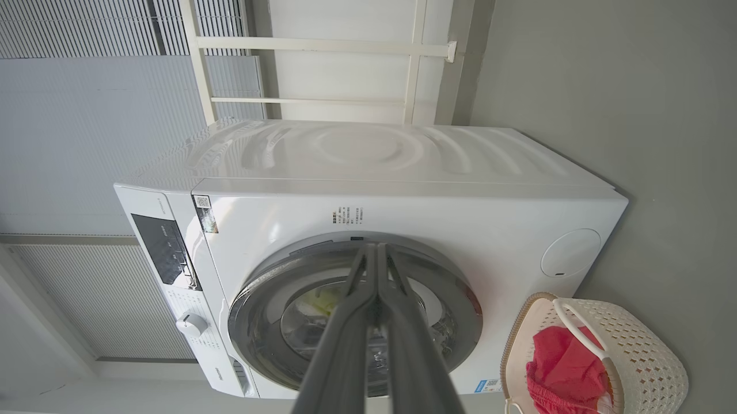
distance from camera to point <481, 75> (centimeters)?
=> Its depth is about 94.0 centimeters.
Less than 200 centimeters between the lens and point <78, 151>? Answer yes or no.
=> yes
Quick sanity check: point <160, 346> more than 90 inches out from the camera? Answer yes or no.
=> no
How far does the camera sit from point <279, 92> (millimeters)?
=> Point <279, 92> sits about 1049 millimeters away.
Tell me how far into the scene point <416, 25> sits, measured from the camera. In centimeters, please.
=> 95.0 centimeters.
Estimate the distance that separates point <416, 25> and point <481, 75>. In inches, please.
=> Just about 10.9 inches.
